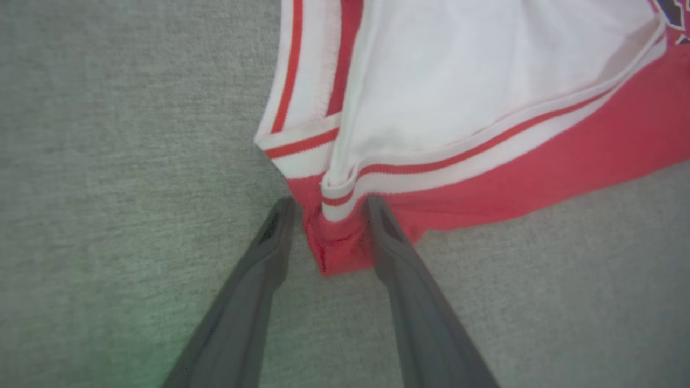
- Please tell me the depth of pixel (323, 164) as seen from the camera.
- 3.7 in.
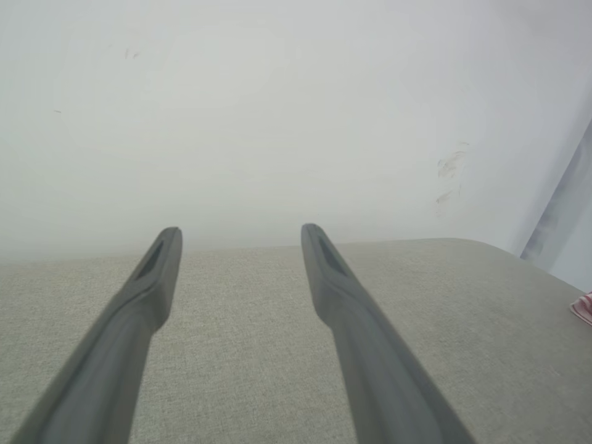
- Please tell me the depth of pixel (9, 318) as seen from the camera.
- 9.6 in.
